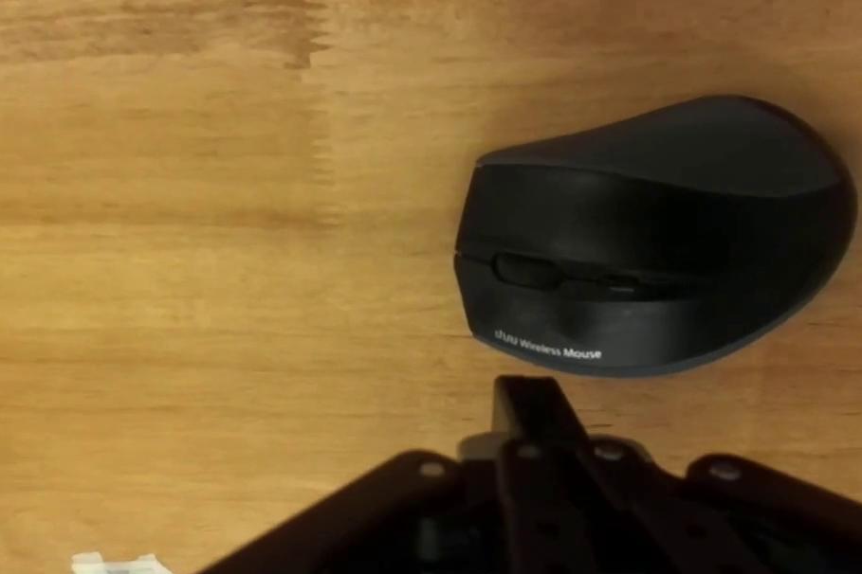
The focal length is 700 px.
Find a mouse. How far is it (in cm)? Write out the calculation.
Location: (656, 230)
Edges: (625, 120), (689, 367)
Apparent size = sqrt((689 - 625)**2 + (367 - 120)**2) = 255 px
Physical size ~ 6.5 cm
Depth = focal length * physical size / apparent size = 700 * 6.5 / 255 = 17.8 cm
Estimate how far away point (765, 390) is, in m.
0.220
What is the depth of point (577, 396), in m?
0.227
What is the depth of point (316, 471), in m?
0.251
